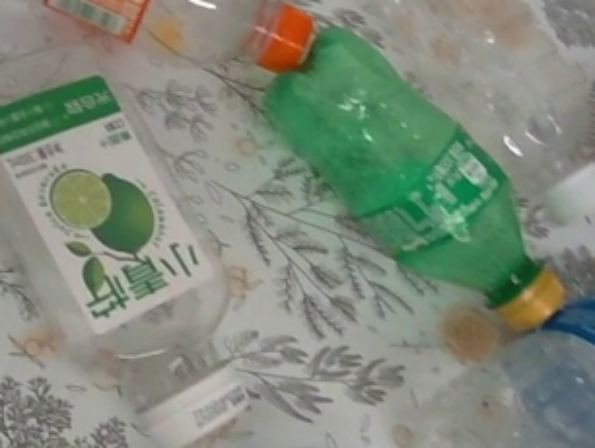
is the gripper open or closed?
can't tell, no gripper in view
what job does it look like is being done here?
maybe sorting or collecting plastic bottles
At what distance from the camera does the lime-labelled bottle located at (x=94, y=228) appear? Measure in millimeters.
roughly 274 mm
Give me the range from the camera to the surface at (x=469, y=92). Measure in millimeters.
roughly 410 mm
200 mm — is the surface at (x=131, y=238) closer than that to the camera?
no
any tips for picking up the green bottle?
grip it gently around the middle, it's thin plastic
Depth ordering question: the surface at (x=378, y=80) in front of the surface at (x=74, y=435) relative to the camera?
no
